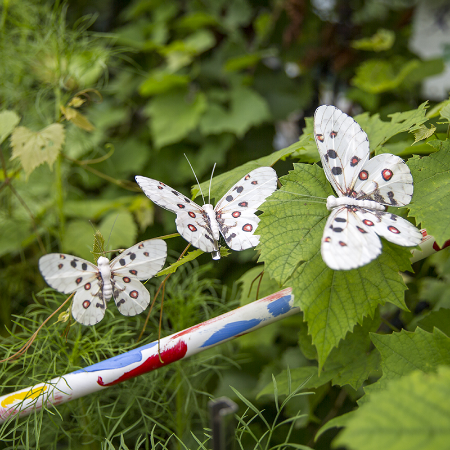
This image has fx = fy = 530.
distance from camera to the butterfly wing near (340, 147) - 270 mm
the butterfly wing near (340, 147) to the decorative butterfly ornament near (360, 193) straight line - 25 mm
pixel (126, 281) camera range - 268 mm
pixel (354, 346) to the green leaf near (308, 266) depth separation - 64 mm
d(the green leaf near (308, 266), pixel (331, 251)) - 43 mm
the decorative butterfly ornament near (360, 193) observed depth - 267 mm
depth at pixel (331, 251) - 222 mm
